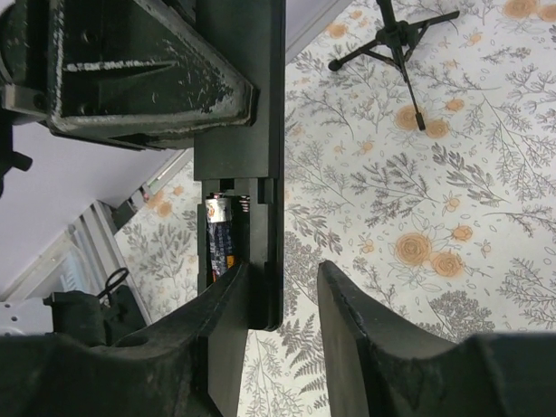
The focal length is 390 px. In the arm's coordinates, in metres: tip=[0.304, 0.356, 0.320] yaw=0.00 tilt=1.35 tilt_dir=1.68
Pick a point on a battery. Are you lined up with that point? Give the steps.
Battery: pixel (218, 205)
Going straight down, the gripper lands at: (283, 269)
Gap right in the picture ≈ -0.015 m
Gap up in the picture ≈ 0.020 m
Picture right, in the arm's axes = (cos(yaw), sin(yaw)) = (cos(0.00), sin(0.00)) = (1.000, 0.000)
Picture up, in the arm's axes = (-sin(yaw), cos(yaw)) = (0.000, 1.000)
Move = gap right × picture right + gap up × picture up = -0.015 × (1.000, 0.000) + 0.020 × (0.000, 1.000) = (-0.015, 0.020) m
New position = tip + move = (0.304, 0.356) + (-0.015, 0.020) = (0.289, 0.376) m
Length of the move = √((-0.015)² + 0.020²) = 0.025 m
Lined up (within 0.02 m)? 0.025 ≥ 0.02, so no
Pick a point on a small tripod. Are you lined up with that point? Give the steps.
Small tripod: pixel (400, 33)
Going straight down, the gripper lands at: (283, 269)
Gap right in the picture ≈ 0.047 m
Gap up in the picture ≈ 0.375 m
Picture right, in the arm's axes = (cos(yaw), sin(yaw)) = (cos(0.00), sin(0.00)) = (1.000, 0.000)
Picture up, in the arm's axes = (-sin(yaw), cos(yaw)) = (0.000, 1.000)
Move = gap right × picture right + gap up × picture up = 0.047 × (1.000, 0.000) + 0.375 × (0.000, 1.000) = (0.047, 0.375) m
New position = tip + move = (0.304, 0.356) + (0.047, 0.375) = (0.351, 0.731) m
Length of the move = √(0.047² + 0.375²) = 0.378 m
Lined up (within 0.02 m)? 0.378 ≥ 0.02, so no
